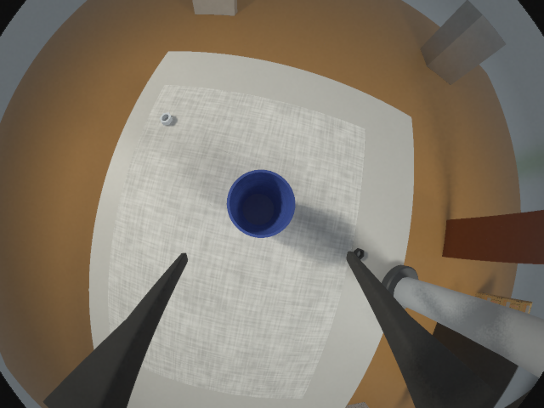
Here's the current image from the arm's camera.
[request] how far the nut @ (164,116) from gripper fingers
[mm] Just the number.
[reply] 305
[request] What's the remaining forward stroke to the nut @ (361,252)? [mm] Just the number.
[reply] 143
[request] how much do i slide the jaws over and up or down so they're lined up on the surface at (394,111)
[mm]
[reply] right by 280 / up by 142
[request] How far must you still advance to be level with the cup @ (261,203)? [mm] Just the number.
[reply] 168
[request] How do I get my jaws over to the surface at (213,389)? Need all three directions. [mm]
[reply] left by 104 / down by 332 / forward by 7
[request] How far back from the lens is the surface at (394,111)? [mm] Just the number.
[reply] 344
